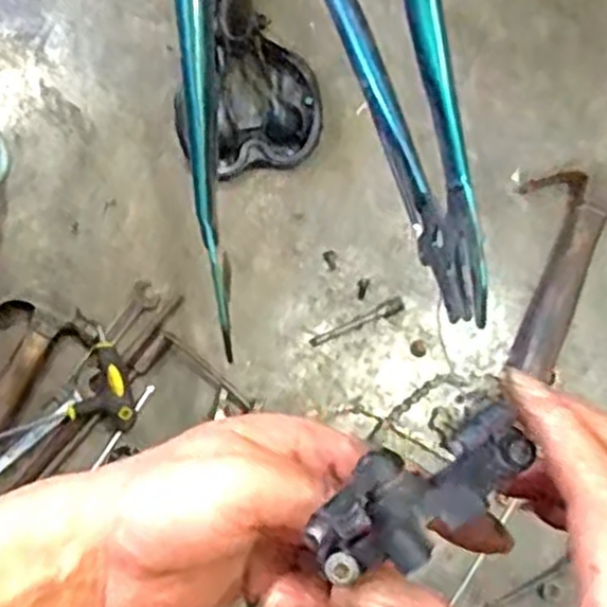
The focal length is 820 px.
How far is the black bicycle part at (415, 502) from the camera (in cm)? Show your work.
Opposite edges: (323, 576), (509, 406)
Actual span ≈ 8.8 cm
Apparent span = √((509 − 323)² + (576 − 406)²) = 252 px
Distance = focal length × actual span ÷ apparent span = 820 × 8.8 ÷ 252 = 28.6 cm
